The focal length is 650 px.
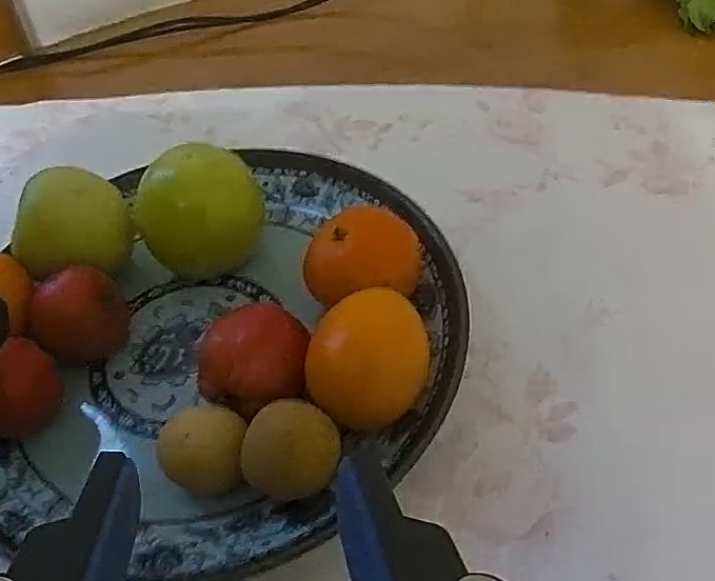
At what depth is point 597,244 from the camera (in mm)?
227

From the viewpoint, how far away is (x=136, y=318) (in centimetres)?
21.3

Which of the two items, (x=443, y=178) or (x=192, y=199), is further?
(x=443, y=178)

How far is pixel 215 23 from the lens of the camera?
1.344 feet

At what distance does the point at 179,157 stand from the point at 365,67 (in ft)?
0.576

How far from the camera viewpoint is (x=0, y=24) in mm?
413

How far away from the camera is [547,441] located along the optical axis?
0.575 feet

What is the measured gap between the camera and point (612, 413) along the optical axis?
17.8cm

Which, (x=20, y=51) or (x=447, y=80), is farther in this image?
(x=20, y=51)

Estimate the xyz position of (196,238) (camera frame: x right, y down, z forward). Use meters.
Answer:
(-0.052, -0.017, 0.205)

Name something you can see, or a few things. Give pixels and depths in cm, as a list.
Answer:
- blue patterned plate [297,198]: 24.2 cm

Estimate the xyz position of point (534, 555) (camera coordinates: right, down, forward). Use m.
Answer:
(0.047, 0.066, 0.152)

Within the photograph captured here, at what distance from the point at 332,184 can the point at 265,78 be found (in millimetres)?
149

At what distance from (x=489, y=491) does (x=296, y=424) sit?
2.23 inches

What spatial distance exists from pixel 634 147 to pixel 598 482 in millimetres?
162

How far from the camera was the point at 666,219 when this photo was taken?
9.14 inches

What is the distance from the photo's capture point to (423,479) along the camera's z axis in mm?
171

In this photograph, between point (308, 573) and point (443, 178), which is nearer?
point (308, 573)
